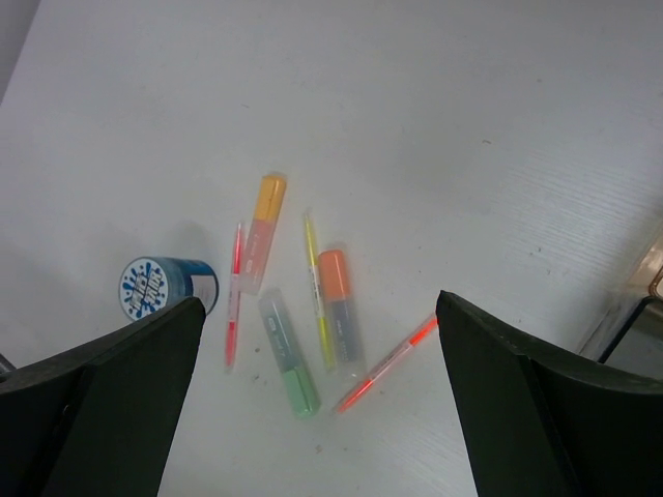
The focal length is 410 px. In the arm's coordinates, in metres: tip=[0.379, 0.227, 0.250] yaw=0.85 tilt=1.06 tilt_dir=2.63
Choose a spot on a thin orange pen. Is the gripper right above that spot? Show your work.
Thin orange pen: at (422, 331)
Spot straight below the gripper: (416, 308)
Gap right in the picture ≈ 0.004 m
Gap up in the picture ≈ -0.020 m
Picture right, in the arm's axes = (cos(yaw), sin(yaw)) = (cos(0.85), sin(0.85)) = (0.660, 0.751)
Picture up, in the arm's axes = (-sin(yaw), cos(yaw)) = (-0.751, 0.660)
Move = gap right × picture right + gap up × picture up = 0.004 × (0.660, 0.751) + (-0.020) × (-0.751, 0.660) = (0.018, -0.010) m
Goal = tip + move = (0.379, 0.227) + (0.018, -0.010) = (0.397, 0.217) m
Distance to move = √(0.018² + (-0.010)²) = 0.021 m
Lined up (within 0.02 m)? 0.021 ≥ 0.02, so no
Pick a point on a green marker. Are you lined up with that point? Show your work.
Green marker: at (303, 396)
Spot straight below the gripper: (416, 308)
Gap right in the picture ≈ -0.104 m
Gap up in the picture ≈ -0.078 m
Picture right, in the arm's axes = (cos(yaw), sin(yaw)) = (cos(0.85), sin(0.85)) = (0.660, 0.751)
Picture up, in the arm's axes = (-sin(yaw), cos(yaw)) = (-0.751, 0.660)
Move = gap right × picture right + gap up × picture up = -0.104 × (0.660, 0.751) + (-0.078) × (-0.751, 0.660) = (-0.010, -0.130) m
Goal = tip + move = (0.379, 0.227) + (-0.010, -0.130) = (0.369, 0.097) m
Distance to move = √((-0.010)² + (-0.130)²) = 0.130 m
Lined up (within 0.02 m)? 0.130 ≥ 0.02, so no
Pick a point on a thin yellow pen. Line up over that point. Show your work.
Thin yellow pen: at (312, 247)
Spot straight below the gripper: (416, 308)
Gap right in the picture ≈ -0.095 m
Gap up in the picture ≈ 0.058 m
Picture right, in the arm's axes = (cos(yaw), sin(yaw)) = (cos(0.85), sin(0.85)) = (0.660, 0.751)
Picture up, in the arm's axes = (-sin(yaw), cos(yaw)) = (-0.751, 0.660)
Move = gap right × picture right + gap up × picture up = -0.095 × (0.660, 0.751) + 0.058 × (-0.751, 0.660) = (-0.106, -0.033) m
Goal = tip + move = (0.379, 0.227) + (-0.106, -0.033) = (0.273, 0.194) m
Distance to move = √((-0.106)² + (-0.033)²) = 0.111 m
Lined up to begin with (within 0.02 m)? 0.111 ≥ 0.02, so no
